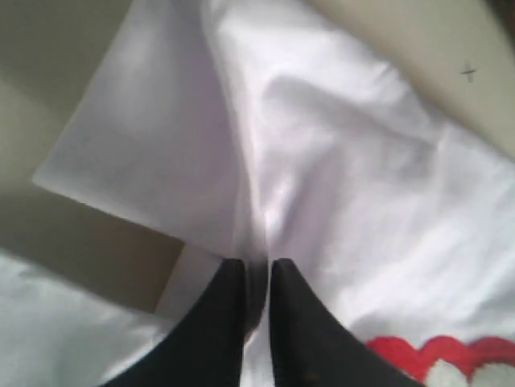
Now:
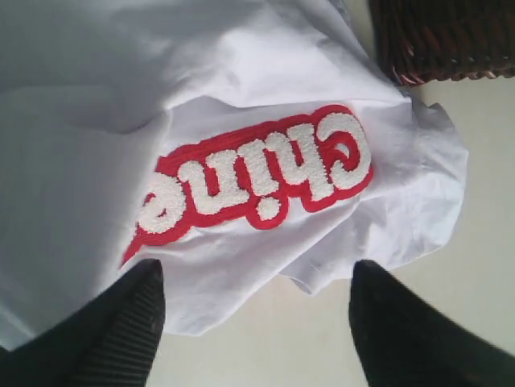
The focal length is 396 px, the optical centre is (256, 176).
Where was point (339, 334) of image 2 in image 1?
out of view
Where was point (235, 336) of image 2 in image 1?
out of view
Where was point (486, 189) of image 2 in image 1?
out of view
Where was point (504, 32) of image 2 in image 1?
out of view
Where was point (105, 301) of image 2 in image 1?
on the gripper
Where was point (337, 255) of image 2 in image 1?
out of view
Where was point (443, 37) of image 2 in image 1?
out of view
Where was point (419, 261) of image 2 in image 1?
out of view
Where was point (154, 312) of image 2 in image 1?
on the gripper
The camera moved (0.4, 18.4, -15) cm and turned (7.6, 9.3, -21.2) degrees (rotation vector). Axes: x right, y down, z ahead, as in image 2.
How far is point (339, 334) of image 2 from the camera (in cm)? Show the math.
Match in image 1: out of view, so can't triangulate
Depth ≈ 39.4 cm
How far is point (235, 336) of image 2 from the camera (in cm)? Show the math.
Match in image 1: out of view, so can't triangulate
Depth ≈ 34.5 cm
